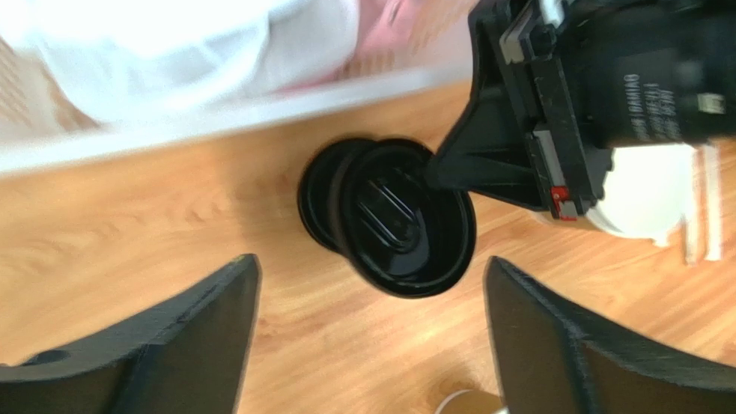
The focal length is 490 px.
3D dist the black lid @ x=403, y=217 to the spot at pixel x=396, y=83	0.081 metres.
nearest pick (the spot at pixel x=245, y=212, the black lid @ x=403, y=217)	The black lid @ x=403, y=217.
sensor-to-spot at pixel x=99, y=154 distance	0.255 metres.
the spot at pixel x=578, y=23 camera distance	0.182 metres.
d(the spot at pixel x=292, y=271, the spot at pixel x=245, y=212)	0.057 metres.
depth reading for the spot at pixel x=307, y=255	0.378 metres.
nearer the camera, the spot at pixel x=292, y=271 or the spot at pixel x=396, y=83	The spot at pixel x=396, y=83.
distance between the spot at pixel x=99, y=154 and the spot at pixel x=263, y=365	0.192 metres.
